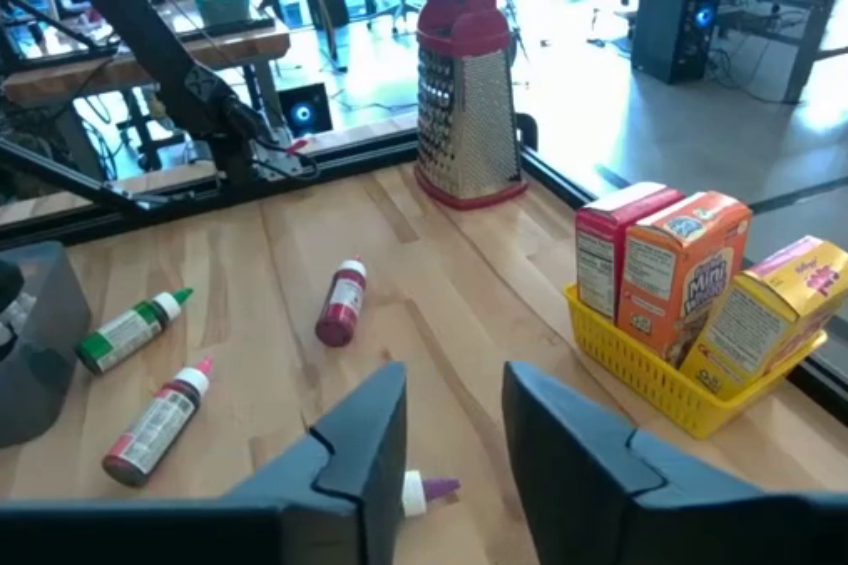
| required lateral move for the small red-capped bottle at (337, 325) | Left |
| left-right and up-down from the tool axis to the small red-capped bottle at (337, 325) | 0.08 metres to the left, then 0.14 metres down |
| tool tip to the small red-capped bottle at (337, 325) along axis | 0.34 metres |
